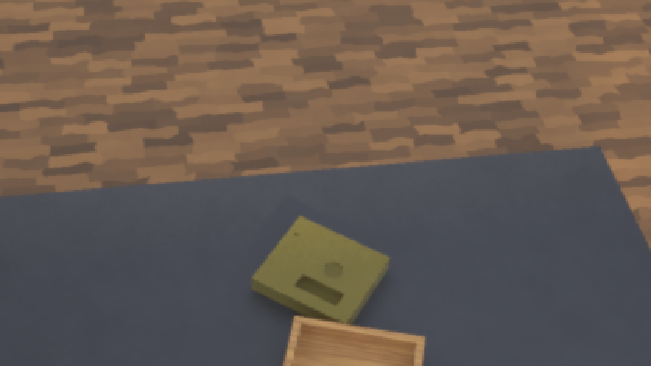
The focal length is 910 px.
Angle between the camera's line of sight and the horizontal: 47°
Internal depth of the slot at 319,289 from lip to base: 0.012 meters
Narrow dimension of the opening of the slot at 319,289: 0.018 meters
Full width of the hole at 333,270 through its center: 0.021 meters
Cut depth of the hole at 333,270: 0.003 meters
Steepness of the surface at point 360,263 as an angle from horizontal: 0°
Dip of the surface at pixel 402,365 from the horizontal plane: 1°
